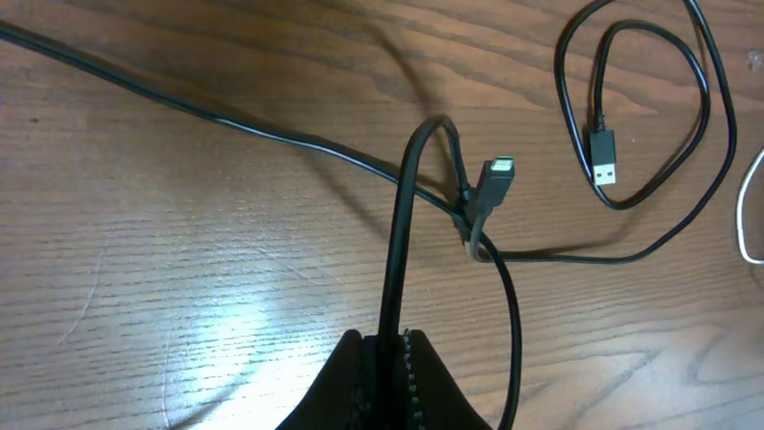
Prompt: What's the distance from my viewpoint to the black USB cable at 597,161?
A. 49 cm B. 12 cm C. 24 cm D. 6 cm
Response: C

